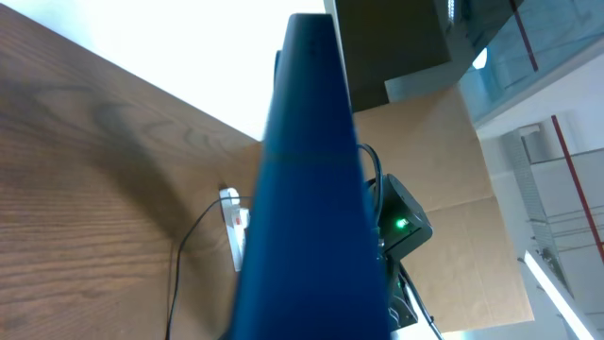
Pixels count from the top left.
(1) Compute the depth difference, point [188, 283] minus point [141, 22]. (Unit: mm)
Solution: Approximately 128 millimetres.
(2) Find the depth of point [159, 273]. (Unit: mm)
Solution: I'd say 490 millimetres.
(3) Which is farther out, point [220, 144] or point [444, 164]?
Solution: Looks like point [444, 164].
